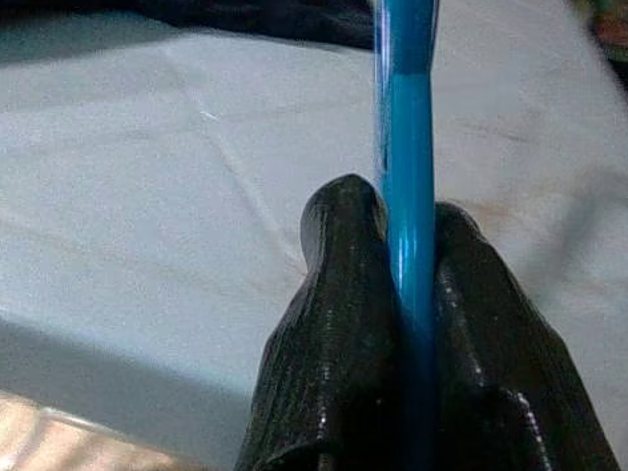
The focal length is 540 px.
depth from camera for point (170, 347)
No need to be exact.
Roughly 14 cm.

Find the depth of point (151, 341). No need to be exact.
About 14 cm.

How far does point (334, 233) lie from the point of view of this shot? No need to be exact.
That's 8 cm.

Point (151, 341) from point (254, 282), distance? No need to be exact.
~3 cm

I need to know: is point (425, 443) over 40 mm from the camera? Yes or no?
Yes

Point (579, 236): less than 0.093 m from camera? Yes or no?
No

